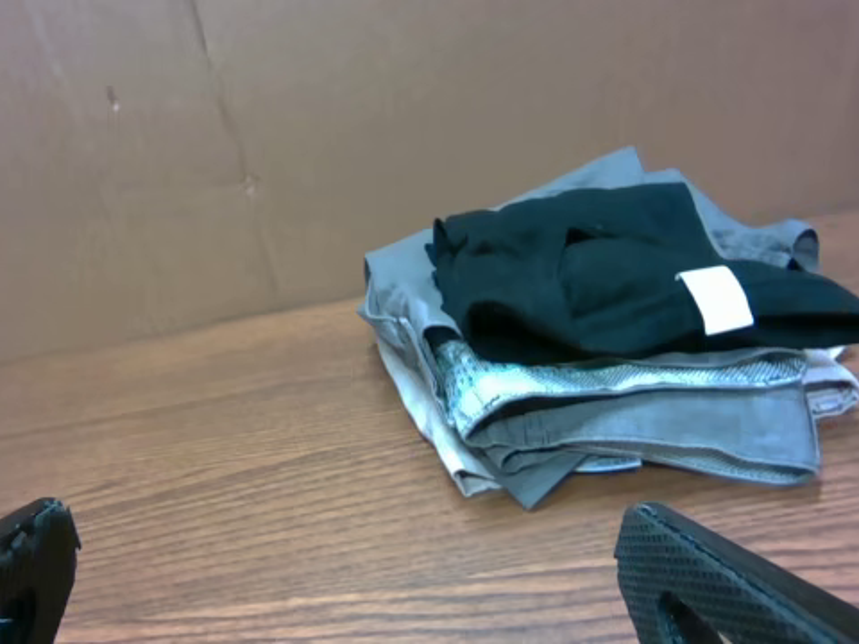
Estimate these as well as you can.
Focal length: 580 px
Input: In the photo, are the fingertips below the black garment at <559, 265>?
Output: Yes.
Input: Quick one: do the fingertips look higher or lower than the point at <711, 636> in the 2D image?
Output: In the 2D image, the fingertips appear higher than the point at <711, 636>.
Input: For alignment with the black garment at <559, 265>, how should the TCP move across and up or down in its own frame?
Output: Go 12.5 cm right and 4.2 cm down.
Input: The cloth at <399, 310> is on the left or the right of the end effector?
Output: That's right.
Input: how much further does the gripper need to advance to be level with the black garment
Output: Still 25.5 cm.
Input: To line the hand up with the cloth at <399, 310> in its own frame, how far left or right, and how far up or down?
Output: You'd move 3.4 cm right and 8.1 cm down.
